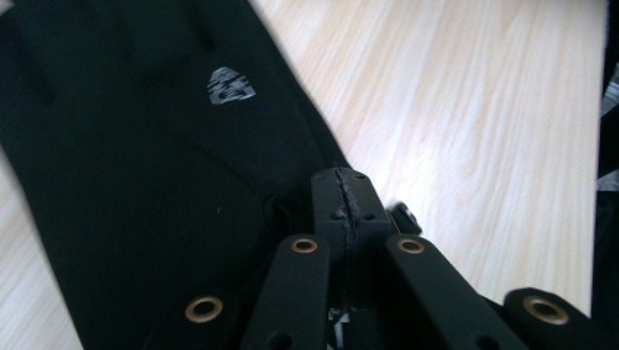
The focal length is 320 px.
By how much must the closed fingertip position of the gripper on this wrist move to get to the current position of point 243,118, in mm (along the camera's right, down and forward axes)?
(-35, -29, 8)

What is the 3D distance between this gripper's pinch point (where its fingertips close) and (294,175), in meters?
0.017

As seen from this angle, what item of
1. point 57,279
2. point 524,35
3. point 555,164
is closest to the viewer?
point 57,279

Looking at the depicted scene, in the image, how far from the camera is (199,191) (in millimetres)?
103

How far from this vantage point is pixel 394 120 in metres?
0.152

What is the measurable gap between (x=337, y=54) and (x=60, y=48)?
0.372 ft

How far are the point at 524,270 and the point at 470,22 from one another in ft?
0.457

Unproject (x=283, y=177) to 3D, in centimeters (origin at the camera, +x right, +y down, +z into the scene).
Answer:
(-0.9, 0.1, 11.3)

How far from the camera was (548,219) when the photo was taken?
15.2cm

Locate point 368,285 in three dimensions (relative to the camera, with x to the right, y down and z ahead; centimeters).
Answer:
(1.5, 2.9, 8.3)

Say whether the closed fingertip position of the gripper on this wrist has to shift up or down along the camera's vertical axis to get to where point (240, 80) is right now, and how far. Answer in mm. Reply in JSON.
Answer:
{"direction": "up", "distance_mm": 46}

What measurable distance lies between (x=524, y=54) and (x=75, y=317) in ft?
0.797

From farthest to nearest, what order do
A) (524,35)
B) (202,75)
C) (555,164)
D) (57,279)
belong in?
(524,35) > (555,164) > (202,75) > (57,279)

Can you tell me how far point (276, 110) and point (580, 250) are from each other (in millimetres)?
157

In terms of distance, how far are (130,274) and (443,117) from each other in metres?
0.148

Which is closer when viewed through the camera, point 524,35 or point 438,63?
point 438,63

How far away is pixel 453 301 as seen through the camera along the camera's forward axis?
2.14 inches

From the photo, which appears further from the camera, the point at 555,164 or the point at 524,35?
the point at 524,35

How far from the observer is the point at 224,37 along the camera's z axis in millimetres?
138

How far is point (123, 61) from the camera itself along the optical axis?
118mm

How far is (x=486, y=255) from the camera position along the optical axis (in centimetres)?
14.0

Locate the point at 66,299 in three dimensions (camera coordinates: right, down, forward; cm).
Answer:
(-7.2, 3.7, 9.3)

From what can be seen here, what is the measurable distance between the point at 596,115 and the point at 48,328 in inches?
10.78

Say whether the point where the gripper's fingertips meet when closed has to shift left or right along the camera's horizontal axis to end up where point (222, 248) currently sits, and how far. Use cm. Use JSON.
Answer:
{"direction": "left", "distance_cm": 3.6}

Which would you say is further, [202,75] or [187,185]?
[202,75]

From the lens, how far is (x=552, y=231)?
0.151 m

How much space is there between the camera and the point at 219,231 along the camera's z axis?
3.85 inches
